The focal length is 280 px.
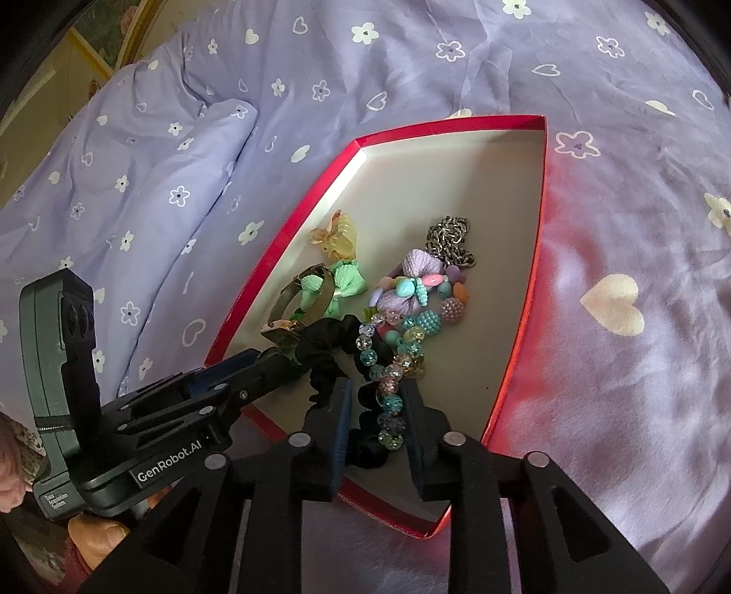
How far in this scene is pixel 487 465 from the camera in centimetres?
6.6

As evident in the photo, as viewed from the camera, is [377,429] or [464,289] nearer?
[377,429]

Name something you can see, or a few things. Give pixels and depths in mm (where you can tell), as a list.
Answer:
- beaded bracelet (389, 389)
- matching pillow (151, 182): 408 mm

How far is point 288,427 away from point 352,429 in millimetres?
53

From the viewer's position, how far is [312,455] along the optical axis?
75mm

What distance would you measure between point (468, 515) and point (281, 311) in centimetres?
17.4

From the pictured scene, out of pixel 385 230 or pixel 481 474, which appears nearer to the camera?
pixel 481 474

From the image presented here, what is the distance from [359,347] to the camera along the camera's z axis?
146mm

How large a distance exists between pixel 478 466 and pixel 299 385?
0.132 meters

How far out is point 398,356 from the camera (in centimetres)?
13.9

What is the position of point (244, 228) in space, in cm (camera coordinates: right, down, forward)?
(-17.5, -11.8, 34.8)

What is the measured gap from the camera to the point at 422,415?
0.094 meters

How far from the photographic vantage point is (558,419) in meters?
0.091

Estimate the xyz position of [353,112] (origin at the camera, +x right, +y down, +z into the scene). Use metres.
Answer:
(-0.026, -0.305, 0.348)

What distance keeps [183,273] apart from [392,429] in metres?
0.452

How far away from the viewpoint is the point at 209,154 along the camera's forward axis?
0.447m

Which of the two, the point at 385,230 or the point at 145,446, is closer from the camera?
the point at 145,446

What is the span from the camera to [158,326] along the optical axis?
0.352 m
